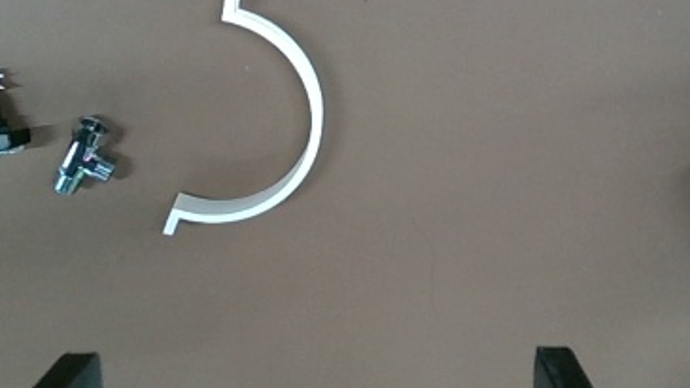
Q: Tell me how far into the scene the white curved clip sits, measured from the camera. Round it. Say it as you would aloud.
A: fifty-five centimetres
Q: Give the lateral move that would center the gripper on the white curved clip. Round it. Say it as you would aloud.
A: left by twelve centimetres
